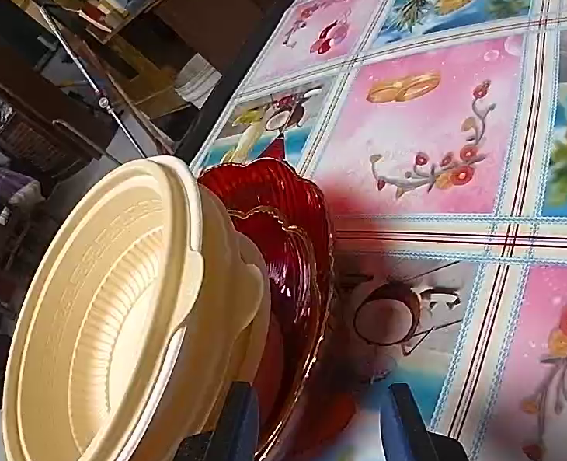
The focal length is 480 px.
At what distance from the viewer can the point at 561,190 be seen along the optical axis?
178 millimetres

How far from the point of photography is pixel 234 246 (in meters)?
0.159

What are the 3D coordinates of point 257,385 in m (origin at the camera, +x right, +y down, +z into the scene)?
(-0.009, 0.052, 0.156)

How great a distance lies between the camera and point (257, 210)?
249mm

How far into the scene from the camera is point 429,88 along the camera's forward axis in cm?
27.0

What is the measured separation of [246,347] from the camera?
0.152 m

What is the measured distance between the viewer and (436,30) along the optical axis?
0.299 meters

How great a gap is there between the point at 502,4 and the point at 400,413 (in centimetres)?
28.3

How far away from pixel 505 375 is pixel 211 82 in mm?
1940

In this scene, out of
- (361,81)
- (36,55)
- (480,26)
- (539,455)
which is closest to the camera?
(539,455)

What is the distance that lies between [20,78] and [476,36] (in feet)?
12.451

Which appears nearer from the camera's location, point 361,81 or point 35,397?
point 35,397

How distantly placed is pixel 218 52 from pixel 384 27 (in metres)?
1.540

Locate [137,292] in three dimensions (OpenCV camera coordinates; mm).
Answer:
(-77, 32, 243)

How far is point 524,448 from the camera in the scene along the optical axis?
0.440 feet

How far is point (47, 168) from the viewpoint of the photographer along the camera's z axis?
377.9 cm

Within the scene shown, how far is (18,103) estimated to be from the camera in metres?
3.215

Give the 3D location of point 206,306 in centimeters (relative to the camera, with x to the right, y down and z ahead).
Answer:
(-2.3, 2.2, 13.8)

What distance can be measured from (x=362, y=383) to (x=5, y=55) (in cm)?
394.9

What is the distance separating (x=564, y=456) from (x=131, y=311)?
213 millimetres

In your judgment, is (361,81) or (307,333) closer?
(307,333)

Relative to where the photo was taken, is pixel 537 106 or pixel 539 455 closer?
pixel 539 455

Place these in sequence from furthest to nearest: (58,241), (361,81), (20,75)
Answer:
(20,75) > (361,81) > (58,241)
